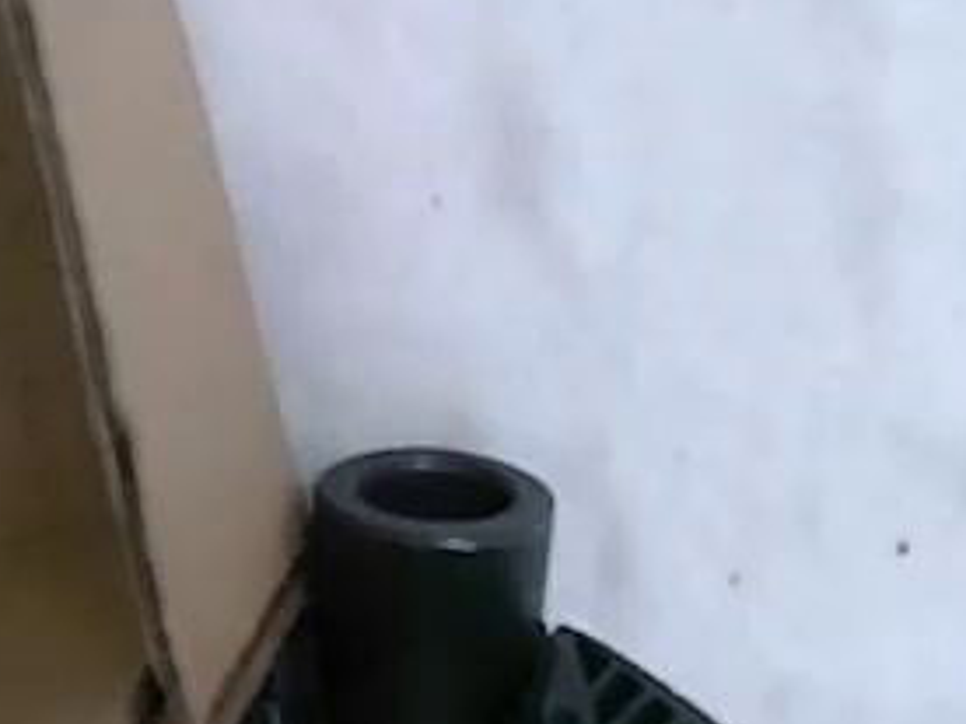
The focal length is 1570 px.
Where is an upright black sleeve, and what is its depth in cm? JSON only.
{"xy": [421, 659], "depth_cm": 11.3}
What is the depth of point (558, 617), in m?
0.13
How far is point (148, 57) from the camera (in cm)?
10.3
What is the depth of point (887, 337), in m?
0.12
